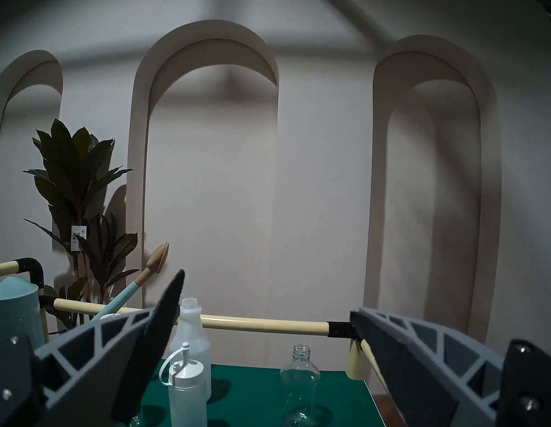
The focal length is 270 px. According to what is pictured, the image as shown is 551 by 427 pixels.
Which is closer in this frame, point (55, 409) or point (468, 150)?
point (55, 409)

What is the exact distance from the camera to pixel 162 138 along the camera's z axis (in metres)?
1.584

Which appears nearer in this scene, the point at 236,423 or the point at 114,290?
the point at 236,423

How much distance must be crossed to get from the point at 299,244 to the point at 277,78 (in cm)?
94.7

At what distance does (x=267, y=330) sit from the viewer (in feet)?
1.711

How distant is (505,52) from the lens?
1405mm

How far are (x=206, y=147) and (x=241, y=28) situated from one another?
69.4 centimetres

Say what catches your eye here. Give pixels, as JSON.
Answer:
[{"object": "clear bottle", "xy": [299, 395]}]

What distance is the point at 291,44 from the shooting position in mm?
1401

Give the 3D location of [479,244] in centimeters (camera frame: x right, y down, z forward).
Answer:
(128.0, 17.9, 154.0)

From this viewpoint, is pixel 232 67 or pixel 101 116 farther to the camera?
pixel 232 67

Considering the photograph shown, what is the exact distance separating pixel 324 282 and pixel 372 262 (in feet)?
1.241

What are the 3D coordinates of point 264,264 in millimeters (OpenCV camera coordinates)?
(-64, 302, 1557)

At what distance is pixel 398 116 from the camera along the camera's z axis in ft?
5.210

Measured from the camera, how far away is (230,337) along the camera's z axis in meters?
1.468

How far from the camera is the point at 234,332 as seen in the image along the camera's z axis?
1470 mm

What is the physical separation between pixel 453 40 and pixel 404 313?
1679mm

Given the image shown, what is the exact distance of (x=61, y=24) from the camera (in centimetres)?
139.9
